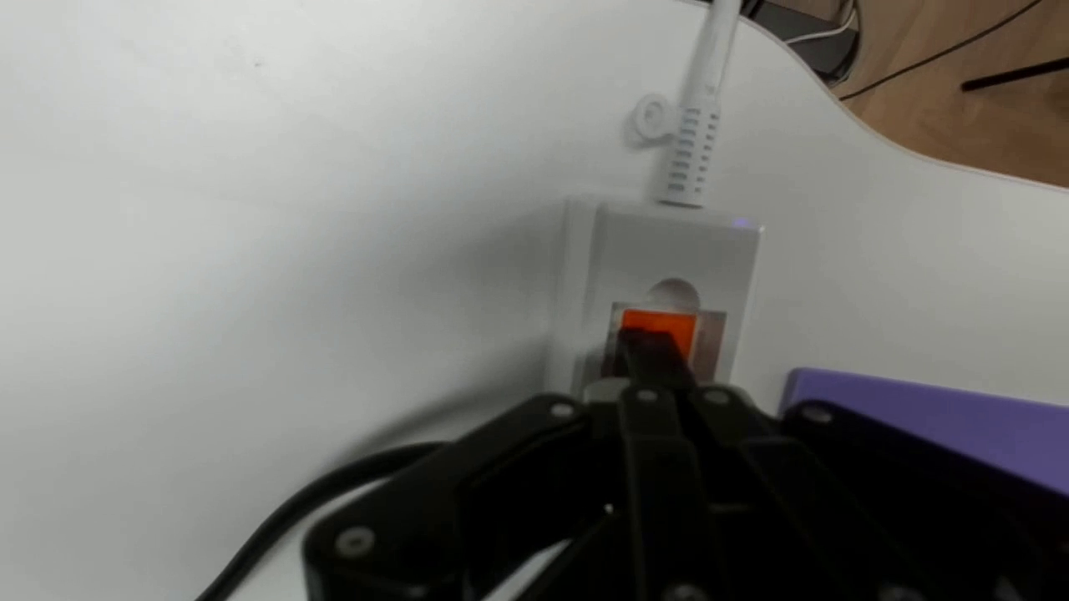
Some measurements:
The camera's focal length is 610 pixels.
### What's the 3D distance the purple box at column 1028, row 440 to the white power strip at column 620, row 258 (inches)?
8.2 in or so.

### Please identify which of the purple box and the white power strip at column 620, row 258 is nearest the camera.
Should be the white power strip.

